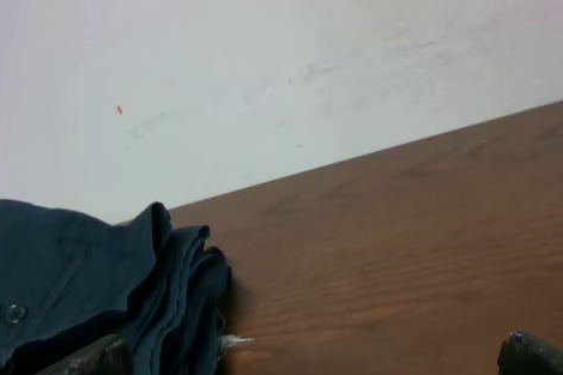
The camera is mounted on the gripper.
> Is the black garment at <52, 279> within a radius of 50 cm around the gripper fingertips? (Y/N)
Y.
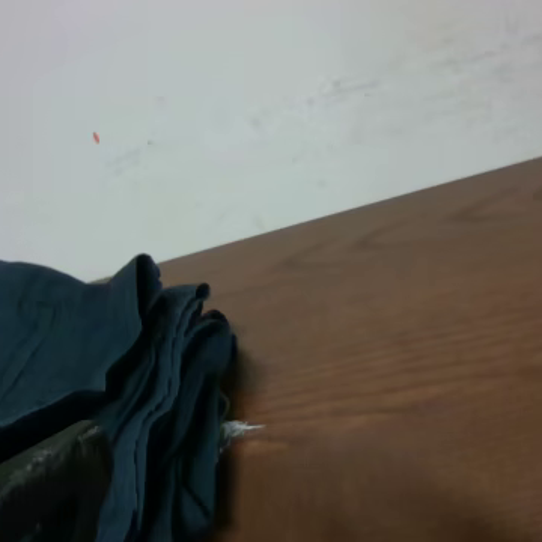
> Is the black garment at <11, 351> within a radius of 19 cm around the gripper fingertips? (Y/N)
N.
